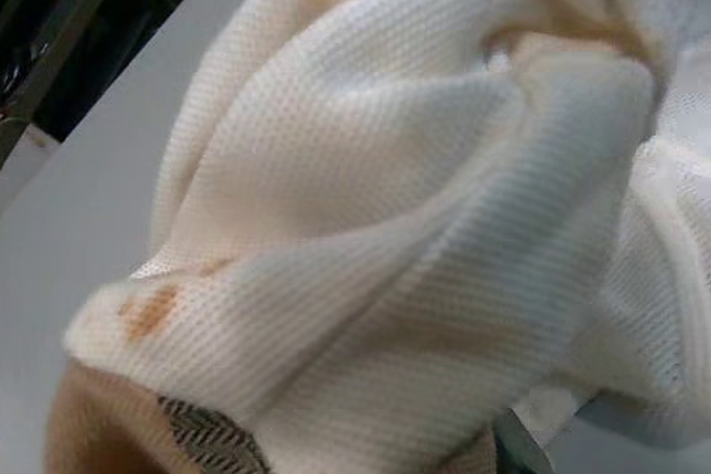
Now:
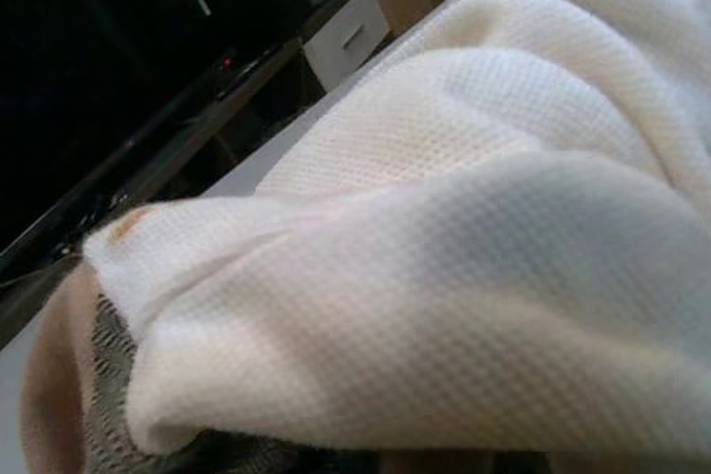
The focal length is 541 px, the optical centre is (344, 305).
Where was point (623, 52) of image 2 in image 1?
out of view
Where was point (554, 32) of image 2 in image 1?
out of view
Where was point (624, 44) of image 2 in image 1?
out of view
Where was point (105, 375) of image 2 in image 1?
on the gripper
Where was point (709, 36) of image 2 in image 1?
out of view
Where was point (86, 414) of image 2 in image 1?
on the gripper
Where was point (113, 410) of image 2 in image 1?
on the gripper
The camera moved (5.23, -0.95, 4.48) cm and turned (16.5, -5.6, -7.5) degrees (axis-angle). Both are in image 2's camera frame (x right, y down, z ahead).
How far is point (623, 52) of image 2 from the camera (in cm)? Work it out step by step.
In image 1: out of view, so can't triangulate
Depth ≈ 6.6 cm
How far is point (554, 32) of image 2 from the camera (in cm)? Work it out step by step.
In image 1: out of view, so can't triangulate
Depth ≈ 6.9 cm
